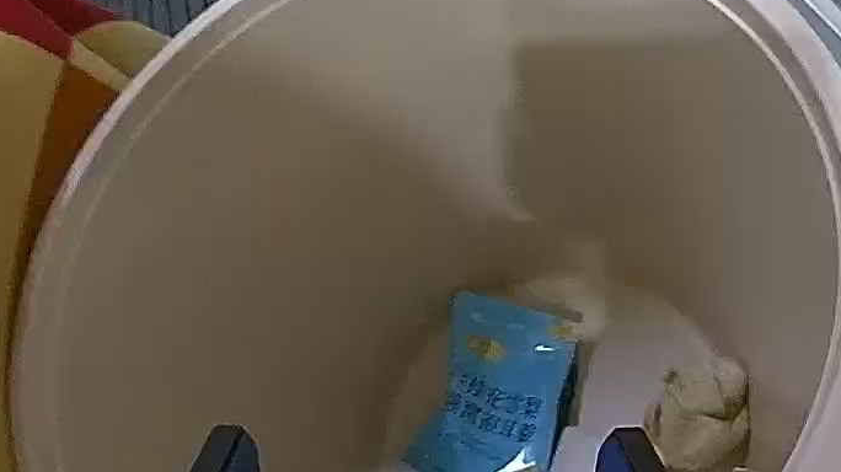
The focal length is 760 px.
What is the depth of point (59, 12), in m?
0.32
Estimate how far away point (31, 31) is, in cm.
28.0
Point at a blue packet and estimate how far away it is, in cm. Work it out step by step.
Position in the image: (486, 449)
Edges: (446, 400), (557, 434)
Apparent size = √((557 - 446)² + (434 - 400)²) = 116 px
True size ≈ 6.4 cm
Distance = focal length · true size / apparent size = 760 · 6.4 / 116 = 41.9 cm
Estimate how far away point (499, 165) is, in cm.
35.6
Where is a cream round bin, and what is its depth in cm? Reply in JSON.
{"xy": [445, 95], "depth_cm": 31.9}
